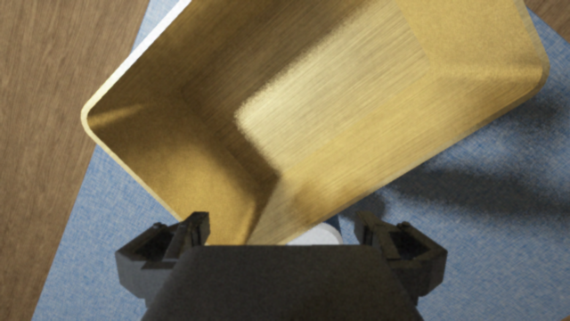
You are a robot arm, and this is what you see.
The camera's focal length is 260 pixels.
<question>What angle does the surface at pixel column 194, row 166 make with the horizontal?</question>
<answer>Approximately 90°.</answer>
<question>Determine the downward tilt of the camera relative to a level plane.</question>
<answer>Approximately 68°.</answer>
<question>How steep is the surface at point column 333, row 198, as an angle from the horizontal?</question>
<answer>Approximately 90°.</answer>
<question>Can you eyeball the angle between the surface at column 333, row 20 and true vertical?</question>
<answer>Approximately 90°.</answer>
